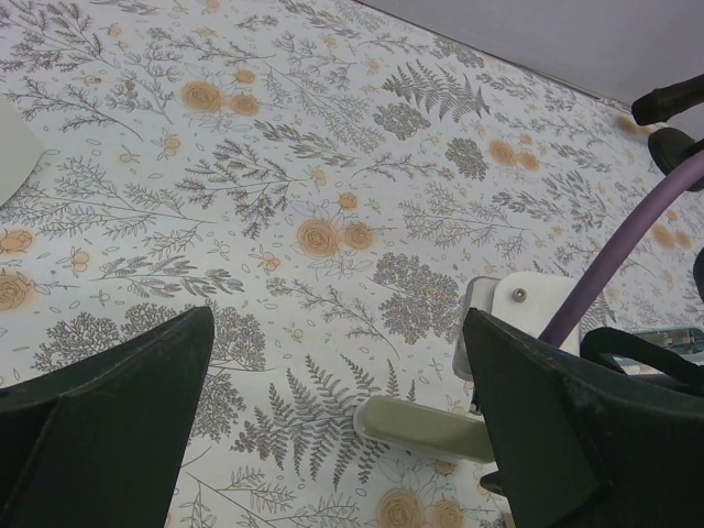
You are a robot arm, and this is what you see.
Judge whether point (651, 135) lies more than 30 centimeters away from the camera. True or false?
true

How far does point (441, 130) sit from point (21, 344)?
~46.1 centimeters

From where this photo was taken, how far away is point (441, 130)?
~51.7 centimeters

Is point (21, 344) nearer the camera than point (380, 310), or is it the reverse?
point (21, 344)

